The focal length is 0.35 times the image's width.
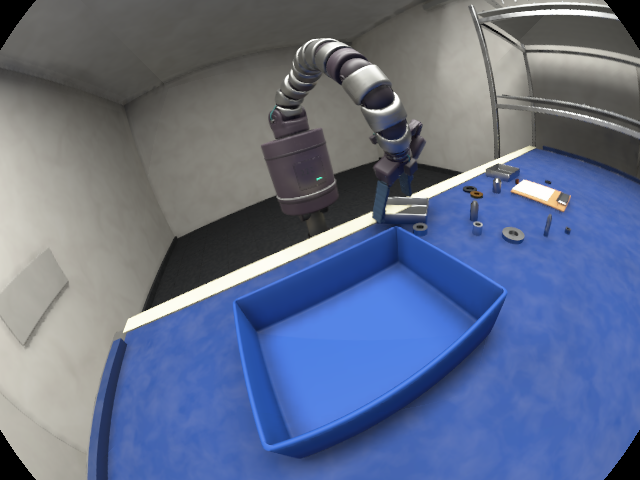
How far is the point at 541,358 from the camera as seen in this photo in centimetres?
19.1

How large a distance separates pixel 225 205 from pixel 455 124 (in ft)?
15.15

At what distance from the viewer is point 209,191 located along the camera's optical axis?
4130 millimetres

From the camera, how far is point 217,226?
4.02m

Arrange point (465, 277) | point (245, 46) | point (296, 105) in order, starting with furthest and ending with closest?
1. point (245, 46)
2. point (296, 105)
3. point (465, 277)

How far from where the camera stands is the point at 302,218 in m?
1.08

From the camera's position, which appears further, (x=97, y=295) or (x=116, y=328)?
(x=116, y=328)

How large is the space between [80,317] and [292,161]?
2.14 meters

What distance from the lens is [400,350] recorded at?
30.8cm

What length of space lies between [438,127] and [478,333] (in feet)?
13.54

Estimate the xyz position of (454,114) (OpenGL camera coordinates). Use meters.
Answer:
(2.184, 2.038, -2.784)

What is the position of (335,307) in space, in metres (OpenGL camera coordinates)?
(0.030, -0.133, -0.427)

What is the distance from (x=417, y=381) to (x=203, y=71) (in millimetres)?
5088

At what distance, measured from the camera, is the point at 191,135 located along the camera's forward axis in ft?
11.63

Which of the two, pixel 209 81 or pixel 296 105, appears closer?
pixel 296 105

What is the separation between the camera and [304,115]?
2.842 ft

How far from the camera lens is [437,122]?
319.3cm

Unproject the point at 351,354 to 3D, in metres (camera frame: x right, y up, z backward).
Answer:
(0.051, -0.185, -0.327)

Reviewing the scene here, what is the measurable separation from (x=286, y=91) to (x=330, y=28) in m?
4.11

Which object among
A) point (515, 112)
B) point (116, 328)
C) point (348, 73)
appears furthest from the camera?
point (515, 112)

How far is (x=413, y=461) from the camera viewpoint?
16.1cm

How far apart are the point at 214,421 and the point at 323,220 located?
97.7 cm

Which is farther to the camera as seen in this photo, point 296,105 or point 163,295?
point 163,295
